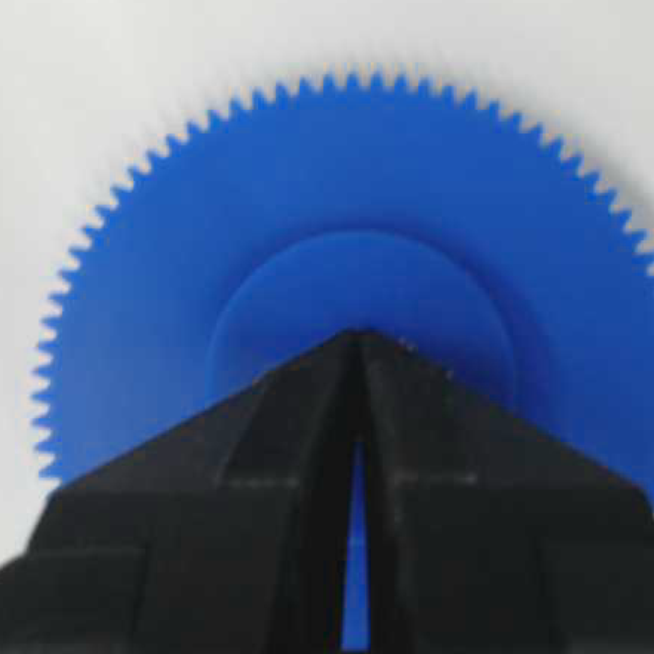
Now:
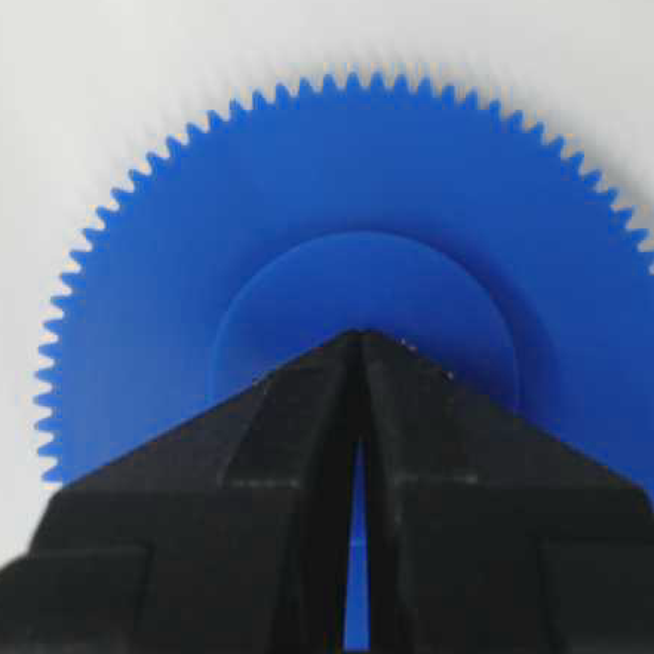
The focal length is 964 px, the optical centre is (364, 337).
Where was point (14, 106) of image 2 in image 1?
out of view
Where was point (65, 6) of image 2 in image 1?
out of view
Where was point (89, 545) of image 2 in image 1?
on the gripper
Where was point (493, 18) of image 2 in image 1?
out of view
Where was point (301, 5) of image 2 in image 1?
out of view
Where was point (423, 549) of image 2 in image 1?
on the gripper
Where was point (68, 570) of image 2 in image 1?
on the gripper
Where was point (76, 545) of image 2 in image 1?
on the gripper
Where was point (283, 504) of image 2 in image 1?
on the gripper
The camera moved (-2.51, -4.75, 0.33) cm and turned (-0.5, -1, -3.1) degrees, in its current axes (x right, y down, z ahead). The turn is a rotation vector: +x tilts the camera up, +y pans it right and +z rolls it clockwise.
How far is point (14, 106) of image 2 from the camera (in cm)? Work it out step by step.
Match in image 1: out of view, so can't triangulate
Depth by eye ≈ 20.8 cm
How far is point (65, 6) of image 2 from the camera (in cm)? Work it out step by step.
Match in image 1: out of view, so can't triangulate
Depth by eye ≈ 20.8 cm
